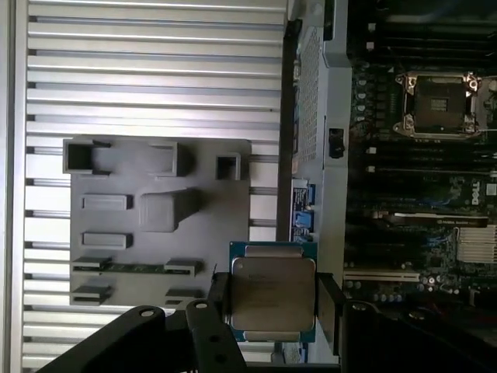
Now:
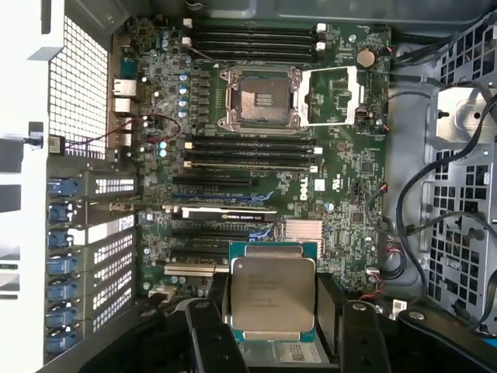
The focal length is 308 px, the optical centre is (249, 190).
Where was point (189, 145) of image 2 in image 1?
[374, 150]
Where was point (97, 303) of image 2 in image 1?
hidden
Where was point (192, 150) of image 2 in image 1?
[374, 155]
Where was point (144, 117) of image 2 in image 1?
hidden
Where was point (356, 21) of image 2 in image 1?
out of view
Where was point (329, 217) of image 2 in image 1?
out of view
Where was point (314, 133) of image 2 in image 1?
[487, 138]
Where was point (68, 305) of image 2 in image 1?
hidden
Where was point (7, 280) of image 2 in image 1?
[171, 285]
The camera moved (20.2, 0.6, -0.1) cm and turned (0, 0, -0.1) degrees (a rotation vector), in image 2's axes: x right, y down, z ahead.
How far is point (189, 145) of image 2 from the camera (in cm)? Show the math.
Same point in image 1: (374, 150)
Lens distortion: small
With the camera's turn undone = (374, 150) rotated by (0, 0, 0.1) degrees = (374, 150)
Shift in x = 374 - 189 = 185 px
Pixels from centre = 374 - 249 = 125 px
Depth = (focal length * move right - pixels from centre * move ahead) / shift = (308 * 20.2 - 125 * (-0.1)) / 185 = (6221.6 - (-12.5)) / 185 = 6234.1 / 185 = 33.7 cm
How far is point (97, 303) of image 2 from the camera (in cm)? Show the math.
Same point in image 1: hidden, so can't triangulate
Depth by eye ≈ 27.2 cm
